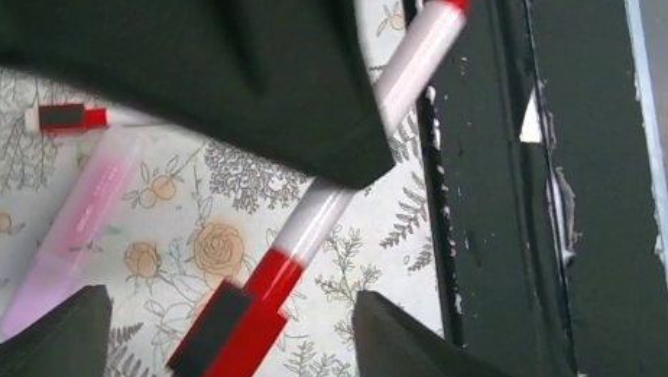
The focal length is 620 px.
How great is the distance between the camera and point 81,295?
5.09 inches

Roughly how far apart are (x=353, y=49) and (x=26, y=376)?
0.261 ft

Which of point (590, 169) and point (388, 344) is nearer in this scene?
point (388, 344)

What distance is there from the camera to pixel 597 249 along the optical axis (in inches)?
14.22

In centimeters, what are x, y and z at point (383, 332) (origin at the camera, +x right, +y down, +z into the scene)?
(0.9, 2.8, 12.1)

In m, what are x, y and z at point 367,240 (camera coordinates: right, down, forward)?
(0.017, 0.028, 0.337)

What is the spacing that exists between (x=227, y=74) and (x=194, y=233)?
0.222 meters

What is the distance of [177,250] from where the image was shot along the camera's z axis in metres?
0.313

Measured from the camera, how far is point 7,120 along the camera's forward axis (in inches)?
11.84

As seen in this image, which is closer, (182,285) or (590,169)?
(182,285)

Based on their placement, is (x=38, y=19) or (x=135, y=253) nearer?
(x=38, y=19)

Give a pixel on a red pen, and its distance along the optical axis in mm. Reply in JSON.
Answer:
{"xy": [318, 217], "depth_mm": 131}

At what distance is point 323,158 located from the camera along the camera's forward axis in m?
0.122

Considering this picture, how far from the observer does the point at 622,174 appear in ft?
1.210

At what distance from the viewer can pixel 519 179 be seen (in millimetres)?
358

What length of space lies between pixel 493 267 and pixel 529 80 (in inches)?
4.16

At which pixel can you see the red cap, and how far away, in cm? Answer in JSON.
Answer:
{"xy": [223, 348], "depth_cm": 11.9}

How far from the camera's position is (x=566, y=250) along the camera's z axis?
356mm

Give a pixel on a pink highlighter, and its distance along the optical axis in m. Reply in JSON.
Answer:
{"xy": [67, 240], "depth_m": 0.286}
